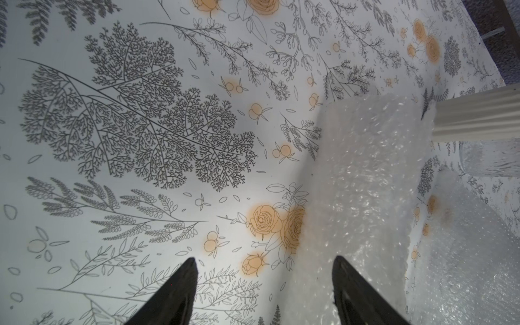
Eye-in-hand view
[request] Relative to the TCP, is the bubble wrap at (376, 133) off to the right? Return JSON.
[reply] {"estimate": true}
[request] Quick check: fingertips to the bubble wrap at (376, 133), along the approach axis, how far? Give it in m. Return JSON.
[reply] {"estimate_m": 0.072}
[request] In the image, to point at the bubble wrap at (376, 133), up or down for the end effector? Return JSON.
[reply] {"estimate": "up"}
